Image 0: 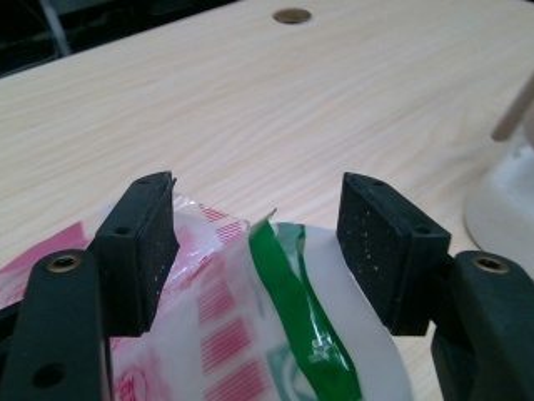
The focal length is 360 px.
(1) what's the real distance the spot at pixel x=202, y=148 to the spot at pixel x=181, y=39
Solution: Around 8.0 in.
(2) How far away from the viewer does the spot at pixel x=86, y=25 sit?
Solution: Its depth is about 69.8 in.
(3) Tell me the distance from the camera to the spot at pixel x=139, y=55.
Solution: The spot at pixel x=139, y=55 sits about 16.0 in away.
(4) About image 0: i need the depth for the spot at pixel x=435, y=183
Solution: 11.1 in, roughly.
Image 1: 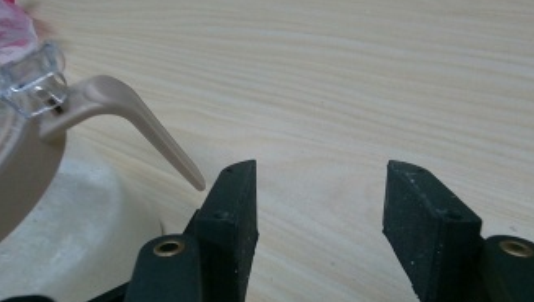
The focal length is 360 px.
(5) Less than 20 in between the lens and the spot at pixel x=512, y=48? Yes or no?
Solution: yes
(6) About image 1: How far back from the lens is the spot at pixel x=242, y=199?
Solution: Close to 3.2 in.
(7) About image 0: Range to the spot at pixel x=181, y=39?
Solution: It's about 17.0 in away.
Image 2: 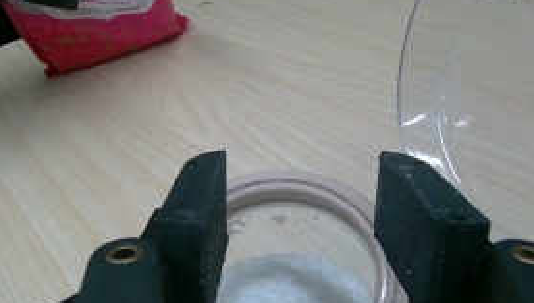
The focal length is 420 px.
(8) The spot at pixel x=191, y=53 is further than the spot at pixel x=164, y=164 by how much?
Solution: 4.4 in, approximately.
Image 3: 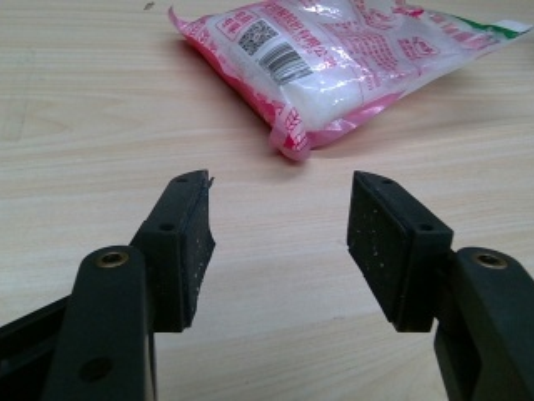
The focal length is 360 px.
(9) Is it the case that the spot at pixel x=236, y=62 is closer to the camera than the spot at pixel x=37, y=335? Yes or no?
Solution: no
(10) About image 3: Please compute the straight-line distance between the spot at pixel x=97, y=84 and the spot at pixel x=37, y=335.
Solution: Straight line: 8.0 in.
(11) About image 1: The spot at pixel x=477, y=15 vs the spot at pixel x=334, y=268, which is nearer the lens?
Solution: The spot at pixel x=334, y=268 is nearer the lens.
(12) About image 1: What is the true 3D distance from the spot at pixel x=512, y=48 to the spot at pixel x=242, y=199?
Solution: Around 8.5 in.
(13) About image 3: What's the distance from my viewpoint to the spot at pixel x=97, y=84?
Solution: Depth: 9.0 in.
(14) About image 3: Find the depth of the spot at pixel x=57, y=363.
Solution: 1.9 in or so.
